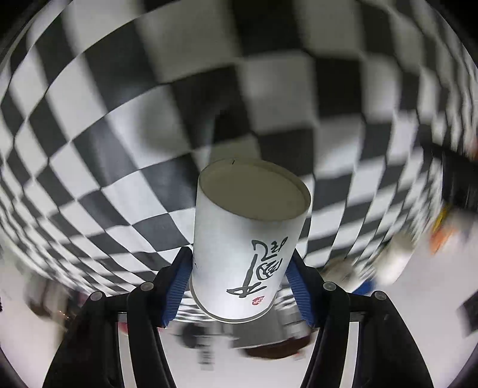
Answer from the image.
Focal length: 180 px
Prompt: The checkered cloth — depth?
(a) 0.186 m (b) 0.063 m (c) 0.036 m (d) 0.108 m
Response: b

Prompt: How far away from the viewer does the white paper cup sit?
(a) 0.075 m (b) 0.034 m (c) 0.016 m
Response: a

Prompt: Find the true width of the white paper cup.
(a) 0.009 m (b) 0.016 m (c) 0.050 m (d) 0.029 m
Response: c

